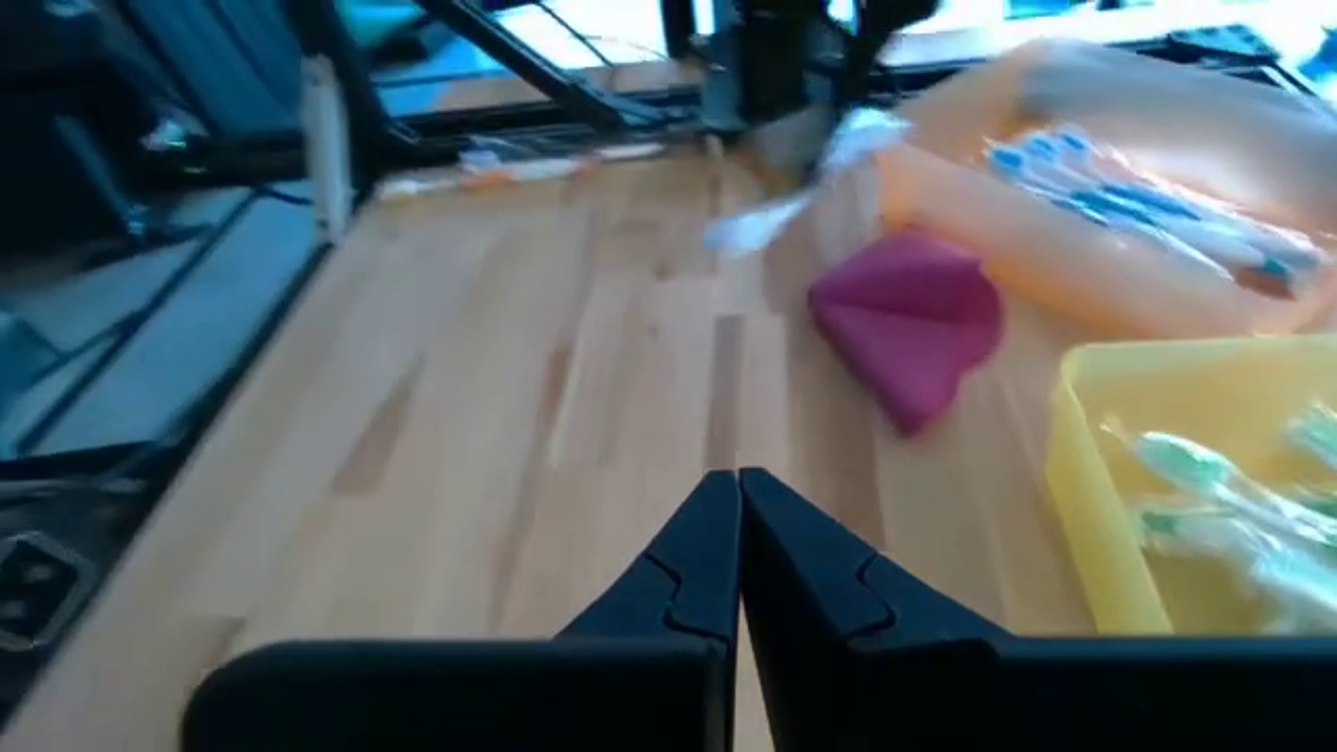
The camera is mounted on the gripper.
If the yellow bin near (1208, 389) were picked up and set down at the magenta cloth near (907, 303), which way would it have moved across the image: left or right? left
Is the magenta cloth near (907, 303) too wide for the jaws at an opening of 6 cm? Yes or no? Yes
